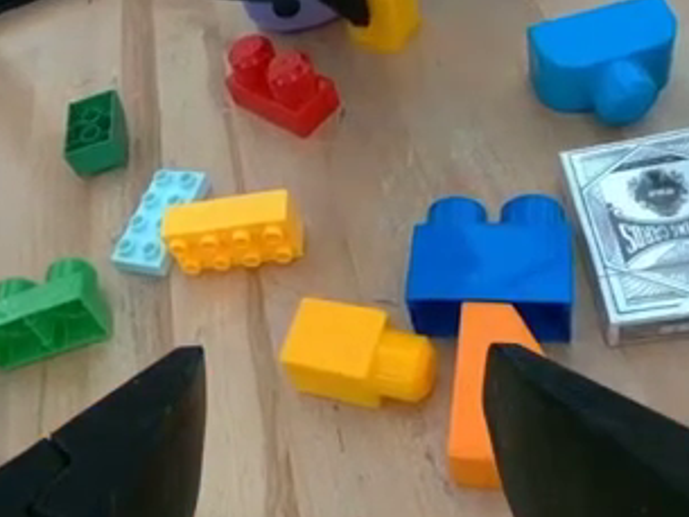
> Farther one, the surface at (405, 222) or the surface at (288, 491)?
the surface at (405, 222)
> Determine whether the surface at (543, 107) or the white packet at (667, 226) is closer to the camera.
the white packet at (667, 226)
> camera to the blue brick at (491, 260) distance pls
Measure in cm.
30.0 cm
> What is the distance between the blue brick at (491, 260) and the white packet at (667, 226), measured point to point? Measure in cm.
7.2 cm
> I'd like the distance from the camera to the surface at (355, 5). Measure in cm.
40.9 cm
> In this picture, how far from the camera is the surface at (46, 161)? Measure in cm.
45.2 cm
